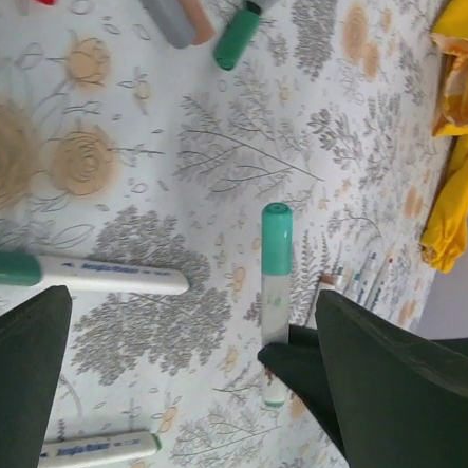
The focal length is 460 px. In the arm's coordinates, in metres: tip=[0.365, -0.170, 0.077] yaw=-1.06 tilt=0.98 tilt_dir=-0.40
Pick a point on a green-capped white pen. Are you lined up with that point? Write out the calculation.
Green-capped white pen: at (68, 273)
Going straight down, the gripper lands at: (70, 248)
Offset right in the image ≈ -0.008 m
Offset up in the image ≈ -0.006 m
Image right, in the arm's axes = (cos(yaw), sin(yaw)) = (cos(-1.06), sin(-1.06)) = (0.489, -0.872)
Image up, in the arm's axes = (-sin(yaw), cos(yaw)) = (0.872, 0.489)
Move = offset right × image right + offset up × image up = -0.008 × (0.489, -0.872) + (-0.006) × (0.872, 0.489) = (-0.009, 0.004) m
Goal = tip + move = (0.365, -0.170) + (-0.009, 0.004) = (0.356, -0.166) m
Distance to move = √((-0.009)² + 0.004²) = 0.010 m
Lined up (within 0.02 m)? 0.010 < 0.02, so yes
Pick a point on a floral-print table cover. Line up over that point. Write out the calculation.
Floral-print table cover: at (343, 119)
Going straight down, the gripper lands at: (70, 248)
Offset right in the image ≈ 0.249 m
Offset up in the image ≈ 0.039 m
Image right, in the arm's axes = (cos(yaw), sin(yaw)) = (cos(-1.06), sin(-1.06)) = (0.489, -0.872)
Image up, in the arm's axes = (-sin(yaw), cos(yaw)) = (0.872, 0.489)
Move = offset right × image right + offset up × image up = 0.249 × (0.489, -0.872) + 0.039 × (0.872, 0.489) = (0.156, -0.198) m
Goal = tip + move = (0.365, -0.170) + (0.156, -0.198) = (0.521, -0.368) m
Distance to move = √(0.156² + (-0.198)²) = 0.252 m
Lined up before moving (within 0.02 m)? 0.252 ≥ 0.02, so no
